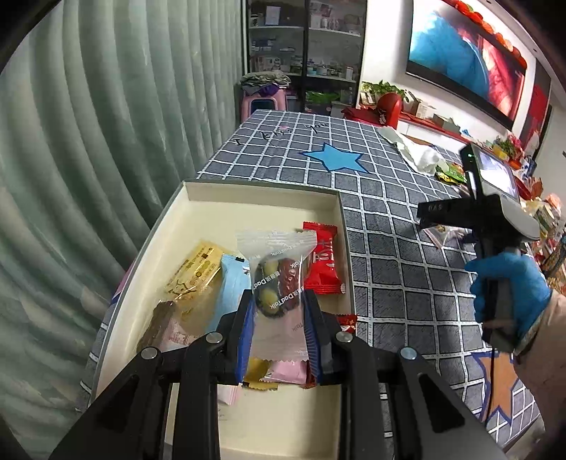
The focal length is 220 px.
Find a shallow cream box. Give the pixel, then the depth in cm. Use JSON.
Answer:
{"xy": [261, 200], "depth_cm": 27.9}

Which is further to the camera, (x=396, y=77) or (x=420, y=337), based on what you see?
(x=396, y=77)

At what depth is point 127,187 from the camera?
49.8cm

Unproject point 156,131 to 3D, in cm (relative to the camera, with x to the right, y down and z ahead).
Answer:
(-38.0, -34.5, 54.6)

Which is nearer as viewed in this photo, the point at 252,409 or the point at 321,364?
the point at 321,364

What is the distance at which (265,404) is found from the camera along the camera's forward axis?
0.14 m

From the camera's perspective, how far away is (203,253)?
0.699 feet

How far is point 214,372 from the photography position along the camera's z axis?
61mm

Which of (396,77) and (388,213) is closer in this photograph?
(388,213)

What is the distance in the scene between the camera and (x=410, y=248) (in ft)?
0.80

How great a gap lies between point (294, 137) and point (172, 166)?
1.571 feet

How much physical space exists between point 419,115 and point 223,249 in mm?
2291

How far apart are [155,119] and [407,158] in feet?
2.31

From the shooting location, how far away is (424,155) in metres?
0.39

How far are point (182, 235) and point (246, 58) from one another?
1.74 metres

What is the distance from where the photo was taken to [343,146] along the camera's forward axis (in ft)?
1.35

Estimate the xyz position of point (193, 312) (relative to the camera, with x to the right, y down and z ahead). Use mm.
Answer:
(-78, 66, 183)

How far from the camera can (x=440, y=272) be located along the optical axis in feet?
0.72
